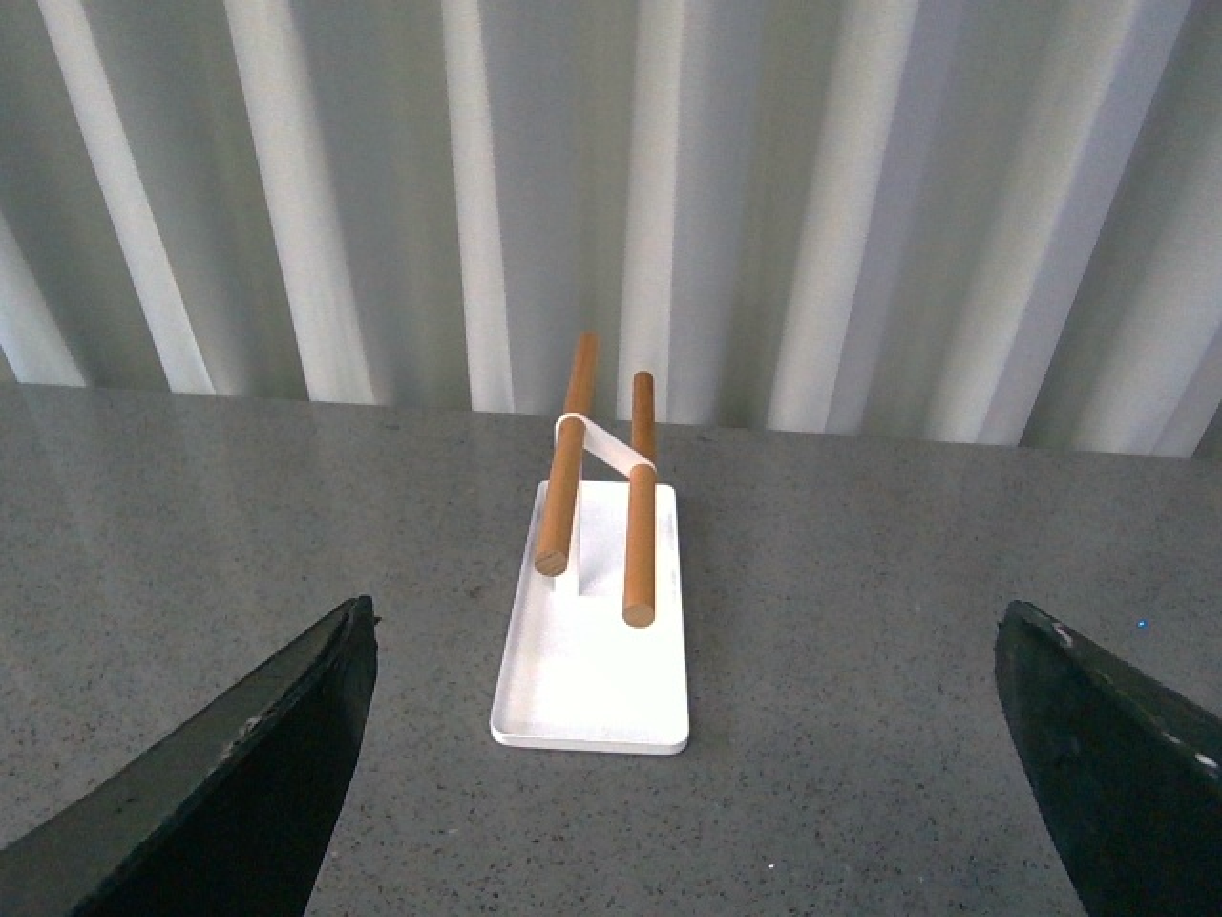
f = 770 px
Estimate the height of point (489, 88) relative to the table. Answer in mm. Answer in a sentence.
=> Its height is 287 millimeters.
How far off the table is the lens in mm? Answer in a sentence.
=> It's 342 millimeters up.
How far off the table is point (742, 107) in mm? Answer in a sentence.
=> It's 279 millimeters up.
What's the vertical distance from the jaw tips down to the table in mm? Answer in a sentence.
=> The drop is 271 millimeters.
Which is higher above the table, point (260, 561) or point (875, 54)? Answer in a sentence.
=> It's point (875, 54).
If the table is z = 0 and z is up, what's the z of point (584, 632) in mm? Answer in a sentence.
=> It's 0 millimeters up.
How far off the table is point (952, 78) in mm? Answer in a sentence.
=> It's 304 millimeters up.
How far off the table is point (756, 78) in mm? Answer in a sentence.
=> It's 298 millimeters up.
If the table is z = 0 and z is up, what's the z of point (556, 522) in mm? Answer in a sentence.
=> It's 137 millimeters up.
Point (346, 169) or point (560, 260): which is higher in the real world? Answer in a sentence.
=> It's point (346, 169).
